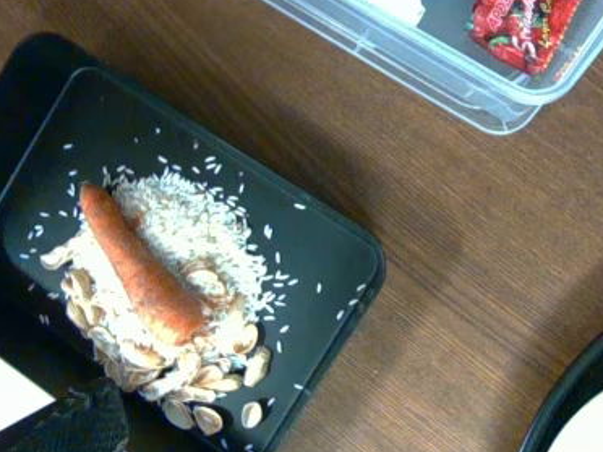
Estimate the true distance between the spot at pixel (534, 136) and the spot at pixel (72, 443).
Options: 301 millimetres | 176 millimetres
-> 301 millimetres
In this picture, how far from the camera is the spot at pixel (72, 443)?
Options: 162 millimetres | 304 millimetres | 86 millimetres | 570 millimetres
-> 86 millimetres
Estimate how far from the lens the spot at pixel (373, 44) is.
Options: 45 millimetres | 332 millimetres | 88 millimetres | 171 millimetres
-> 332 millimetres
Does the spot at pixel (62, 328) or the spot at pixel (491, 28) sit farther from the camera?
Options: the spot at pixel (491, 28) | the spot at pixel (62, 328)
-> the spot at pixel (62, 328)
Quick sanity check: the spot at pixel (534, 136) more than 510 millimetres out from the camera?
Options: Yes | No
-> No
